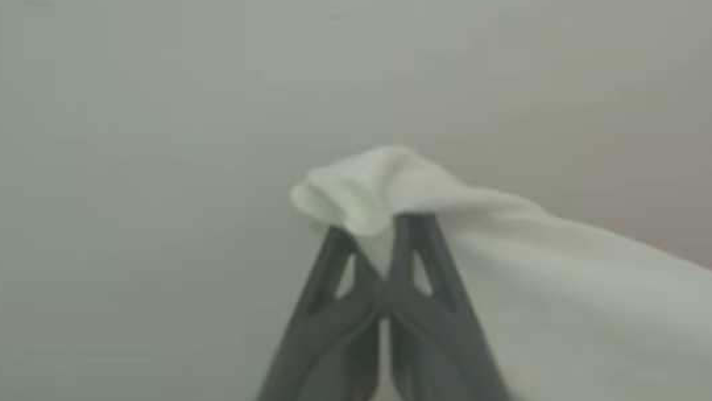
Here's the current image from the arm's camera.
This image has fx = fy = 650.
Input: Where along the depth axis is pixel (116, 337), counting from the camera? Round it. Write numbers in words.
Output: Thirty-five centimetres.
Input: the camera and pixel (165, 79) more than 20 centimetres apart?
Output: Yes.
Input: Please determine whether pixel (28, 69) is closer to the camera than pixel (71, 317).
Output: Yes.
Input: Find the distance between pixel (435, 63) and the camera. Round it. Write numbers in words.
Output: Twenty-eight centimetres.
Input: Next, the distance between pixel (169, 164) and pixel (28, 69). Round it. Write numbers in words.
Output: Seven centimetres.
